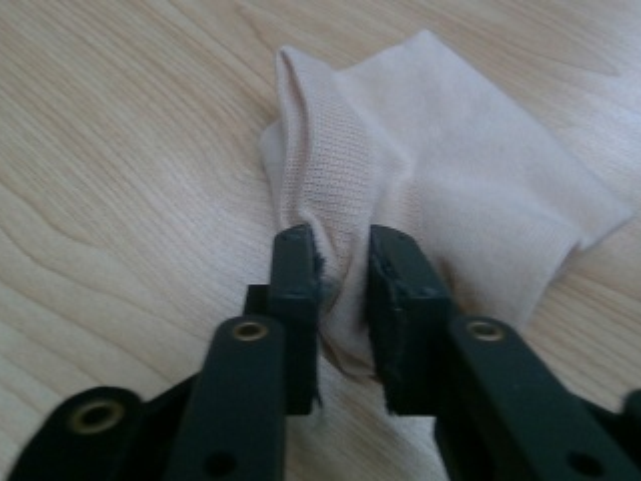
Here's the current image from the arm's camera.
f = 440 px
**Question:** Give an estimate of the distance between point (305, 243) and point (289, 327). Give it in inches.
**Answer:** 0.8 in

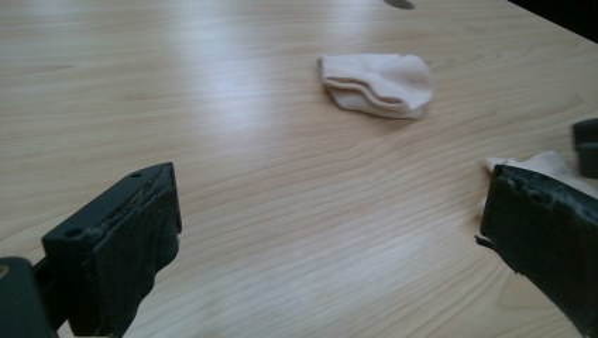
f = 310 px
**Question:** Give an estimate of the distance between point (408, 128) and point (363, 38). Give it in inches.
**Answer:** 6.4 in

